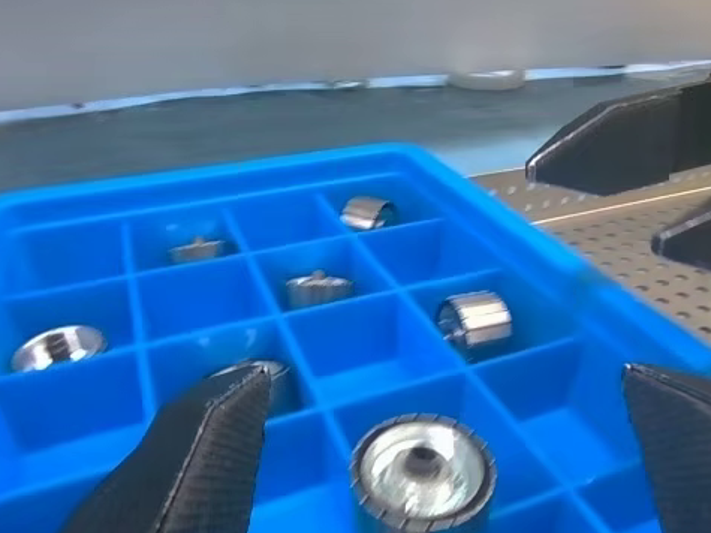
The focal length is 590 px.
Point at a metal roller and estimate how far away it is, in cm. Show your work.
Pixel: (422, 473)
Edge pixels: (354, 493), (491, 493)
Size in pixels = 491 − 354 = 137 px
Real size ≈ 3.5 cm
Distance = focal length × real size ÷ size in pixels = 590 × 3.5 ÷ 137 = 15.1 cm
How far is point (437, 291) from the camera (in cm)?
25.7
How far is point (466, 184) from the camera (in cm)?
30.6
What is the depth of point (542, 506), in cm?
17.2
